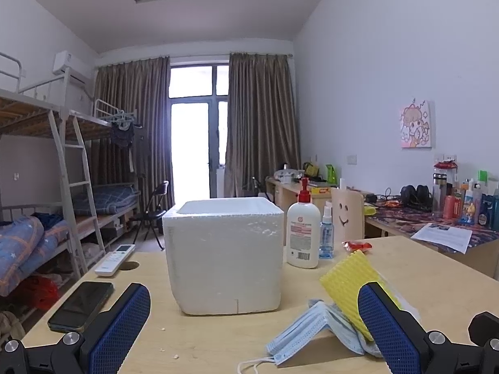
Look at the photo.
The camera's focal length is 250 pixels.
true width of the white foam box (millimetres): 169
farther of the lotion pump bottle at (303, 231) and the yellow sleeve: lotion pump bottle
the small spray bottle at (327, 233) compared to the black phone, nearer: black phone
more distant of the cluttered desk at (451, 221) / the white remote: cluttered desk
